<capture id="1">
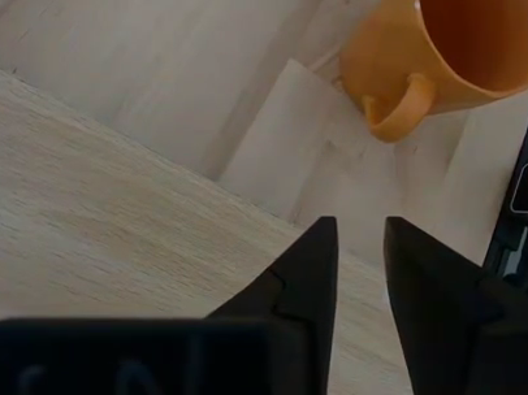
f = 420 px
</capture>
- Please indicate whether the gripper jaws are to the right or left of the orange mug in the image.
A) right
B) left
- B)
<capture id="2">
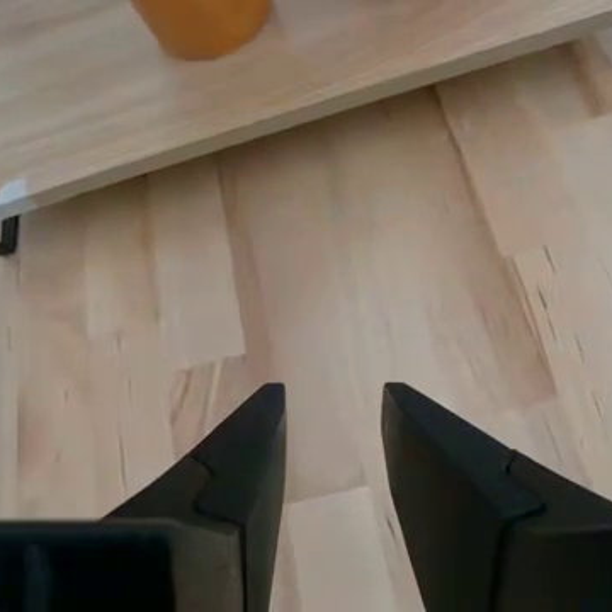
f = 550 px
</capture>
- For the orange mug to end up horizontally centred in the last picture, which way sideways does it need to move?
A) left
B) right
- B)
